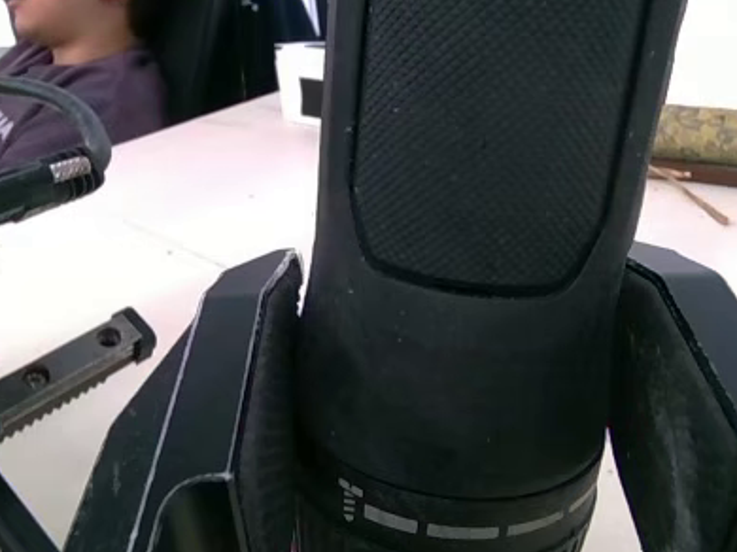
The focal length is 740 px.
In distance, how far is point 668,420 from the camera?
7.1cm

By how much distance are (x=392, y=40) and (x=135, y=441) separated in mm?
42

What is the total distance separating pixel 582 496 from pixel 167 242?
17.11 inches

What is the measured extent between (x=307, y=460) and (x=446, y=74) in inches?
1.79

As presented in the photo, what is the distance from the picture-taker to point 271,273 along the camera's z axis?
0.086 m

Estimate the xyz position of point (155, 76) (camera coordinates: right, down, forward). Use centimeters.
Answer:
(-25.5, -24.0, 89.4)

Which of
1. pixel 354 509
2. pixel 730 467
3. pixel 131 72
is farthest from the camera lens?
pixel 131 72

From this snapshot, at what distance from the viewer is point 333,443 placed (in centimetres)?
8.2

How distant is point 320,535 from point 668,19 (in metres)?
0.066

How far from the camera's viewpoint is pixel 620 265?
76 mm

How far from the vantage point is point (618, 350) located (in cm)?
8.4

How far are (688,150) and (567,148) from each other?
48.3 cm

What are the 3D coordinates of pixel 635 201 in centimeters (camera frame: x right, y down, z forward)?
(2.6, -0.7, 7.2)

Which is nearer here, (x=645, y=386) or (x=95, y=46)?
(x=645, y=386)

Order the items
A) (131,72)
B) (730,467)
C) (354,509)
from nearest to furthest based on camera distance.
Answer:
(730,467)
(354,509)
(131,72)

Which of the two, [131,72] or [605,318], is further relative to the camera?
[131,72]

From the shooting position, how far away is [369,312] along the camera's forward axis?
0.076 m

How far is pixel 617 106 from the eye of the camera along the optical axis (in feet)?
0.224

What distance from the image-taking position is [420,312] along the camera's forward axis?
74 mm

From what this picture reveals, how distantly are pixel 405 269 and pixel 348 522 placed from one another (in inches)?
1.20

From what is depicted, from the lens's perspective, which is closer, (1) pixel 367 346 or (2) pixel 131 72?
(1) pixel 367 346

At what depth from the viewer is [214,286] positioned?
8.3 cm

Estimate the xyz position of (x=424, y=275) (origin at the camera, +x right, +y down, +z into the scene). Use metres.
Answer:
(0.006, 0.000, 0.073)
